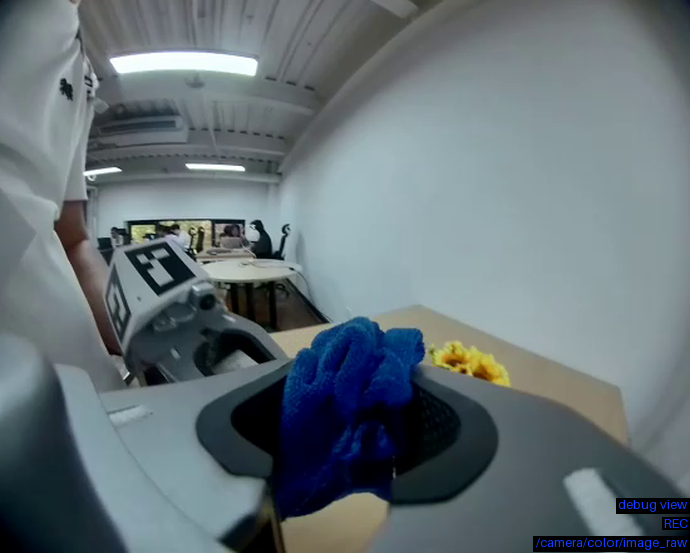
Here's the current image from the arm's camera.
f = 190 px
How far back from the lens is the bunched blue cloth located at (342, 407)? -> approx. 0.073 m
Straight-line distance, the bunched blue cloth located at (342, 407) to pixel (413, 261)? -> approx. 1.004 m
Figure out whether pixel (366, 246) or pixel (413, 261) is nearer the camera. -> pixel (413, 261)
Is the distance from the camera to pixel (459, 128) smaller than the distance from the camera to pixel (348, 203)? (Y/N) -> Y
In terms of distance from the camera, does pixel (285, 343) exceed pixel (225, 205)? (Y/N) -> N
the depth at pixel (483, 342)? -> approx. 0.596 m
